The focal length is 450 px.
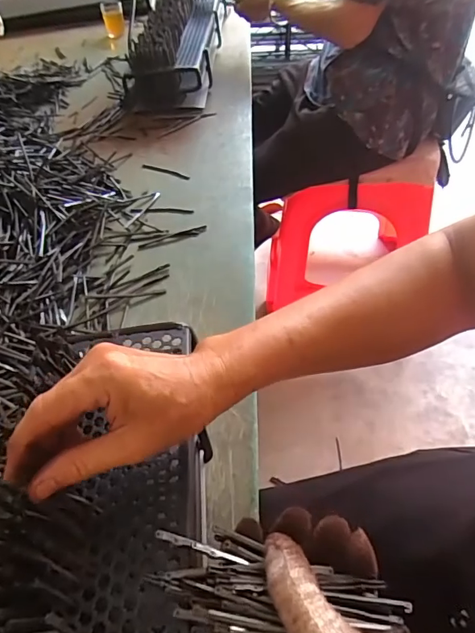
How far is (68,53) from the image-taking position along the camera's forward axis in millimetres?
1111

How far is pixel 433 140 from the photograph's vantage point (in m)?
0.915

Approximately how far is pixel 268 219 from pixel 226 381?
90.8cm

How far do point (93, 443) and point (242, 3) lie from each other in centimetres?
103.0

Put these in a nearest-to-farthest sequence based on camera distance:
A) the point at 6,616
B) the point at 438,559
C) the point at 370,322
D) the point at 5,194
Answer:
the point at 6,616, the point at 370,322, the point at 438,559, the point at 5,194

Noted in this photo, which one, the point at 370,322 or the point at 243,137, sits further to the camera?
the point at 243,137

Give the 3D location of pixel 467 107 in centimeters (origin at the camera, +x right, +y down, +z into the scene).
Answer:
(45.7, -42.0, 90.2)

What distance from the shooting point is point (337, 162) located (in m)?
0.885

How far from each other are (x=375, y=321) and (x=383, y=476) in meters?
0.194

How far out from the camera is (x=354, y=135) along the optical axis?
0.850m

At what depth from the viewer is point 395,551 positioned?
0.396 m

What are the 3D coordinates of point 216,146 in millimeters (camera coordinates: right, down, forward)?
(-38, -300, 767)

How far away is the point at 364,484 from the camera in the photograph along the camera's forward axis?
447mm

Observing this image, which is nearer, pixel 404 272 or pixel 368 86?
pixel 404 272

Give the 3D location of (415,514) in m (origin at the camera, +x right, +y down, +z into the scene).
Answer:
(0.150, 0.166, 0.414)

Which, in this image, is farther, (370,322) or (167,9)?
(167,9)

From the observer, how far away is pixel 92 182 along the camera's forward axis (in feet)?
2.227

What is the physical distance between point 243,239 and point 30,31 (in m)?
1.147

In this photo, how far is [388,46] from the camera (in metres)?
0.758

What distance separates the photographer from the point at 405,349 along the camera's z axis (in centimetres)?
35.8

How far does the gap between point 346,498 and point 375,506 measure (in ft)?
0.083

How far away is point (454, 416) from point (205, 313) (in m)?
0.811

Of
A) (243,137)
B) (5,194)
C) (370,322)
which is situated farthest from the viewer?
(243,137)
